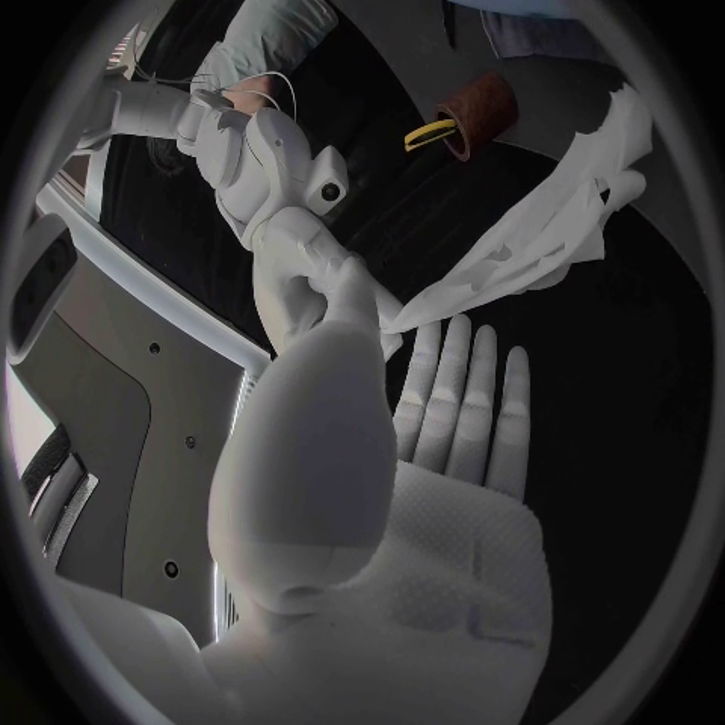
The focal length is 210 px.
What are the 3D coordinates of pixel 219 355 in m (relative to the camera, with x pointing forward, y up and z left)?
(1.355, 0.049, 1.143)

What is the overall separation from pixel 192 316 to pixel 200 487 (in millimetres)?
1003

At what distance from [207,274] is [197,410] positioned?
2.518ft

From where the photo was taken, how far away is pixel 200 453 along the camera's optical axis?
3.319 ft

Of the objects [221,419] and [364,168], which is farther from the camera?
[221,419]

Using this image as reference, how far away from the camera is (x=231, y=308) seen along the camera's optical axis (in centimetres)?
139.2

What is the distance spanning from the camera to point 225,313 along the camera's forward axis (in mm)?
1408

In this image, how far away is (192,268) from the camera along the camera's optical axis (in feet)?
3.530

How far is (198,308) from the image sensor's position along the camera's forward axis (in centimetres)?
127.7

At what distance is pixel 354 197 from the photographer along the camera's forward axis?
1.042 metres

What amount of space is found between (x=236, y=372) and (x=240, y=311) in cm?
39.0

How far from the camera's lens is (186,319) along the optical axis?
117.2 centimetres

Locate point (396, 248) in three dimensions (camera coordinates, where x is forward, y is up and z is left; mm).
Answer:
(933, 453, -151)

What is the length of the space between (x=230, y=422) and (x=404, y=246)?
1461 millimetres

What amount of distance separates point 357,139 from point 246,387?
61.75 inches

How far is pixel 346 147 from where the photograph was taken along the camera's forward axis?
84.6cm

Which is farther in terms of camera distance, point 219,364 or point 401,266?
point 219,364

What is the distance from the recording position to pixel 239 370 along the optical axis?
4.820 feet

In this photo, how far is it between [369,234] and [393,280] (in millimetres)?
419

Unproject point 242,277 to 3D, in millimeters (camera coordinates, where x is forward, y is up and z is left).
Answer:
(1232, 488, 868)
